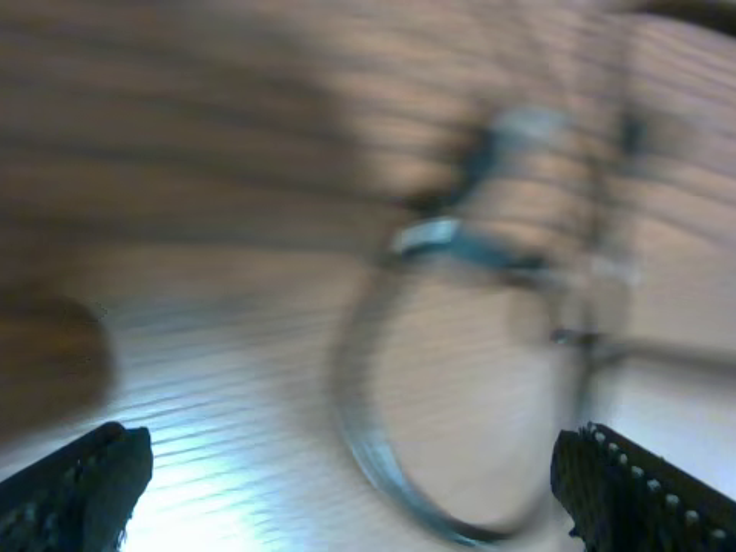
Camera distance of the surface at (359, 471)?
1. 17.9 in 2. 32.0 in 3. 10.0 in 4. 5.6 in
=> 4
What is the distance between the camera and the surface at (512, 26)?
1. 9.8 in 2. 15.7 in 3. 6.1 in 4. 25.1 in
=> 3
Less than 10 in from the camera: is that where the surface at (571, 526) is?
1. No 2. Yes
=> 2
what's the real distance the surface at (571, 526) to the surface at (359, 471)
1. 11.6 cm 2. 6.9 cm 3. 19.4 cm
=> 1
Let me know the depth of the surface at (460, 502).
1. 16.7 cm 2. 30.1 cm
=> 1
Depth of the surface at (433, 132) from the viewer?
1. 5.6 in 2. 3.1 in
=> 1
